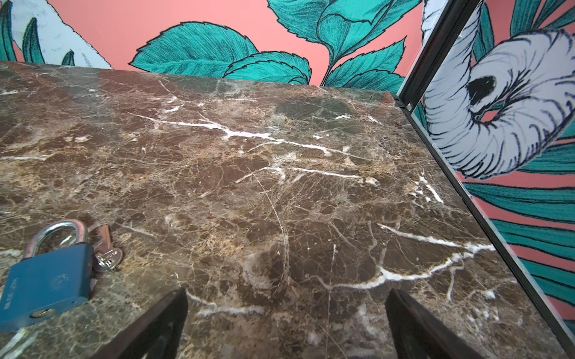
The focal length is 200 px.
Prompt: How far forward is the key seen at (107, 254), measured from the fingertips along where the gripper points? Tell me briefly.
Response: It's 6.1 cm.

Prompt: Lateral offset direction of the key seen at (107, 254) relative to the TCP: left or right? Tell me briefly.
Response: Left for the key seen at (107, 254).

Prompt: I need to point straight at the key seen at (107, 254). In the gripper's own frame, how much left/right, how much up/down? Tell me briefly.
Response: Shift 14.1 cm to the left and 3.1 cm down.

